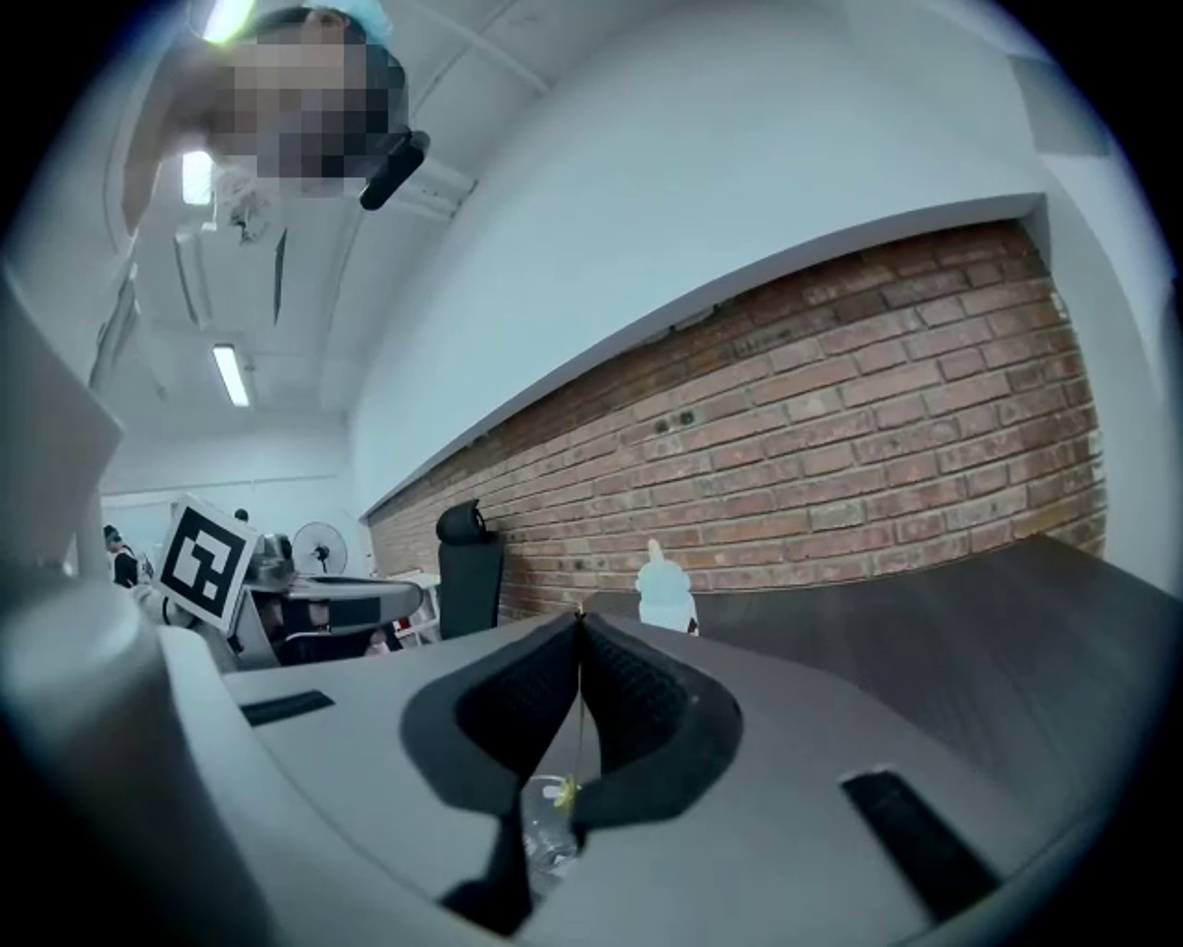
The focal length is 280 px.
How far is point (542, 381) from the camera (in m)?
0.800
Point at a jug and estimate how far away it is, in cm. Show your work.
Position in the image: (666, 594)
Endpoints: (636, 589), (690, 585)
Size in the image = sqrt((690 - 636)**2 + (589 - 585)**2) = 54 px
Real size ~ 7.9 cm
Distance = focal length * real size / size in the image = 280 * 7.9 / 54 = 41.0 cm
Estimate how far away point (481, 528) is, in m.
1.048
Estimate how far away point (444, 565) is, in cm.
119.3
